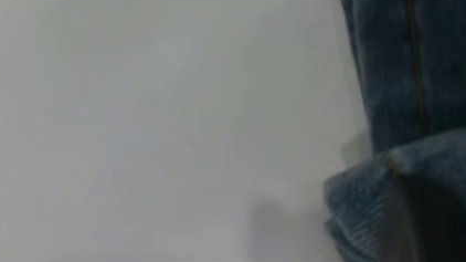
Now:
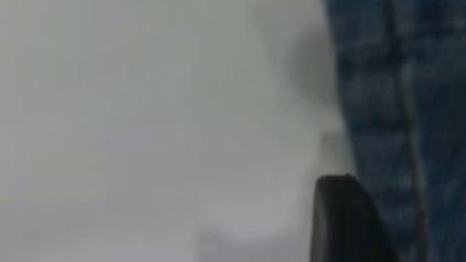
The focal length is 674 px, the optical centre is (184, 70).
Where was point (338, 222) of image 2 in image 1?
on the gripper
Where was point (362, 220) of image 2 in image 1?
on the gripper
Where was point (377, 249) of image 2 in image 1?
on the gripper
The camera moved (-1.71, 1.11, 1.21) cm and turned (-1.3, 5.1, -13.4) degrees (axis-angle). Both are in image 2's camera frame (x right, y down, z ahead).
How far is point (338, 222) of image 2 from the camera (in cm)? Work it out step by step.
In image 1: it moves with the camera, so can't triangulate
Estimated depth: about 10.7 cm
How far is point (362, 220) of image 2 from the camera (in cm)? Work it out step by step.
In image 1: it moves with the camera, so can't triangulate
Estimated depth: about 10.7 cm
